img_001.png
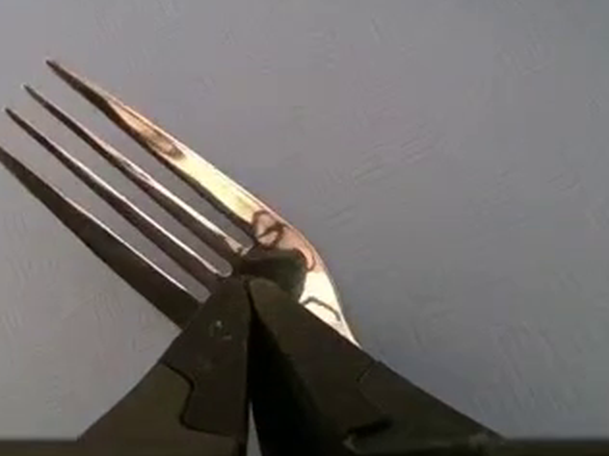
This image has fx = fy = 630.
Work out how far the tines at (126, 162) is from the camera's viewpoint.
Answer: 118 millimetres.
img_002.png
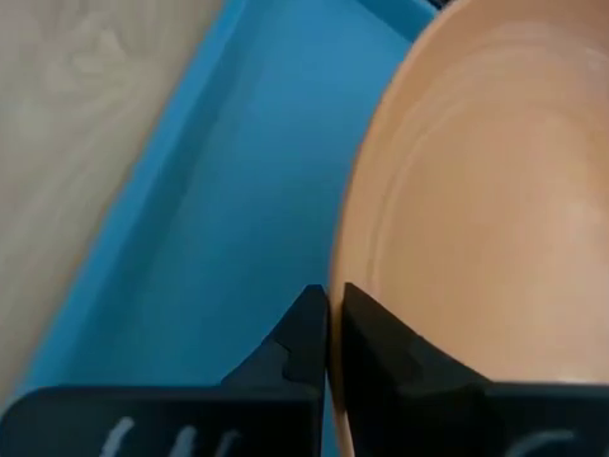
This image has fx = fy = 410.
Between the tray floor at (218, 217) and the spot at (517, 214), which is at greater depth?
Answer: The tray floor at (218, 217).
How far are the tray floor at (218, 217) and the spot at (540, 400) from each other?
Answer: 152 millimetres.
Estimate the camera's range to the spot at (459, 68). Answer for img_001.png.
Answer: 121 millimetres.
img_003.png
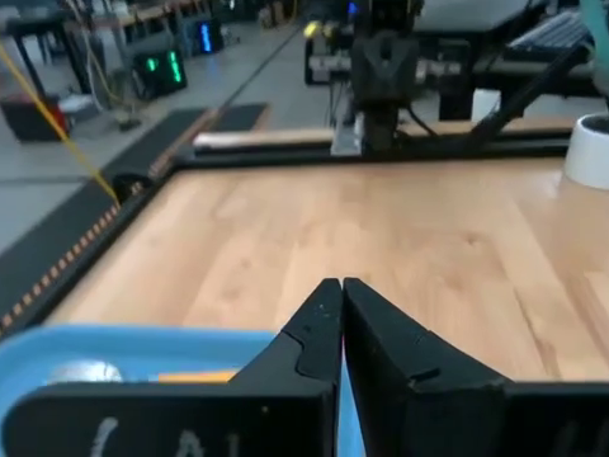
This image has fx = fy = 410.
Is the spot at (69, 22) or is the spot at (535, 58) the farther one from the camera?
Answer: The spot at (69, 22).
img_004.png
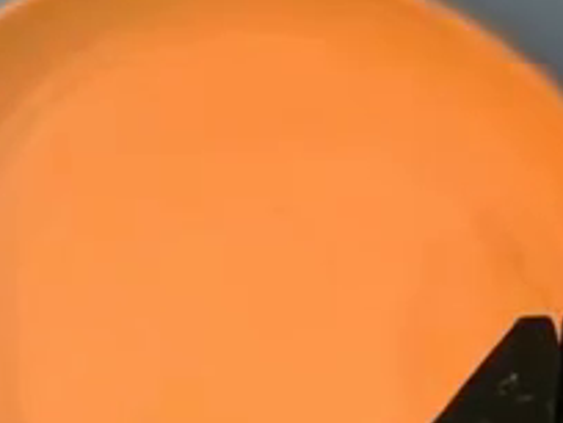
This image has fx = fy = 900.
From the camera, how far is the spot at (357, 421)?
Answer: 244 millimetres.
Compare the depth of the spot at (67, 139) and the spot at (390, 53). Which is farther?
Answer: The spot at (67, 139).
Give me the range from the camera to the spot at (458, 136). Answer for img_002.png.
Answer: 140 millimetres.
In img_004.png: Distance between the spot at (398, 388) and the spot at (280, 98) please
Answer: 83 millimetres.
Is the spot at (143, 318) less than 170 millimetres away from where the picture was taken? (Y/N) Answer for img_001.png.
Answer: Y.
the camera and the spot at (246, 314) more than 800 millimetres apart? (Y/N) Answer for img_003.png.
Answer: N.
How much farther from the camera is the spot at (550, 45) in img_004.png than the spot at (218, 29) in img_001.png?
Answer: 92 millimetres.
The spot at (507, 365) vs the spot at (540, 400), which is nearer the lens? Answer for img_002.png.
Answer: The spot at (540, 400).
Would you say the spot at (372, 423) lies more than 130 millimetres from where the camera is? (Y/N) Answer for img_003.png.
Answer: N.
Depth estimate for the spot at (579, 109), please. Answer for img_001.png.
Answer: 119 millimetres.
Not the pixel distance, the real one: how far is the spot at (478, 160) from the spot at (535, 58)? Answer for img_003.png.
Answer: 355 millimetres.
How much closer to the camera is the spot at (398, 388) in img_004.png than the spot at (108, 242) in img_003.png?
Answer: 314 millimetres.
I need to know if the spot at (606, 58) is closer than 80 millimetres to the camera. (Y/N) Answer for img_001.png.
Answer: N.
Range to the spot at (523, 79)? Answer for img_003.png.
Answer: 844 millimetres.
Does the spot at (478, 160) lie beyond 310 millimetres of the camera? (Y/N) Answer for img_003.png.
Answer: Y.
